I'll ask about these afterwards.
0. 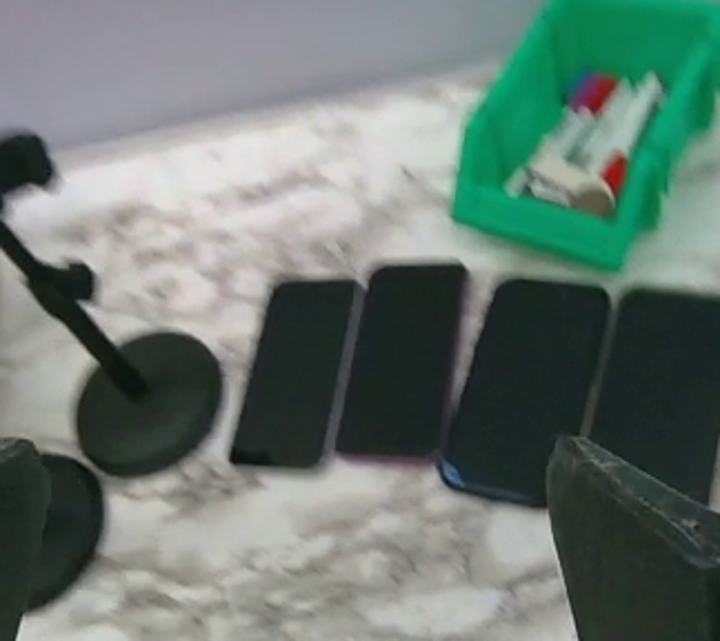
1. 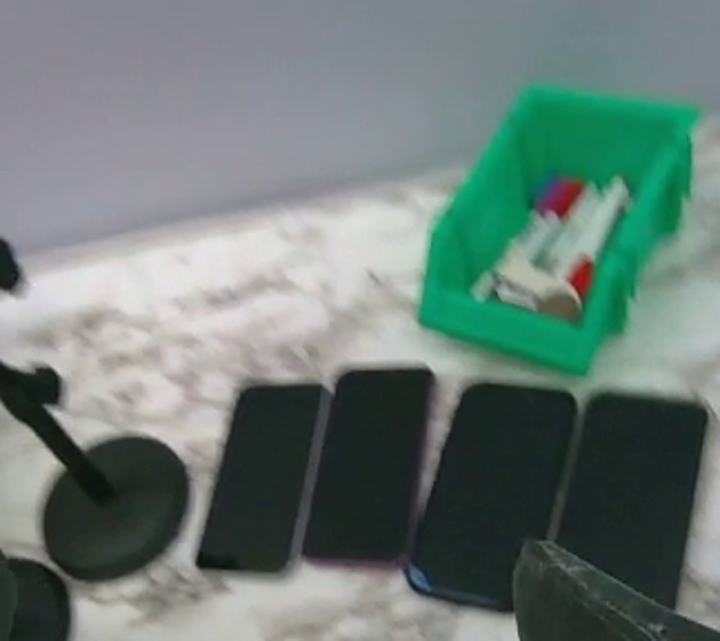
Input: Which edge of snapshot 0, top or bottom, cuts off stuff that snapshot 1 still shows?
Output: top
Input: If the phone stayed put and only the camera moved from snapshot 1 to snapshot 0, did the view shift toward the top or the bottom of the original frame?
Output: the bottom
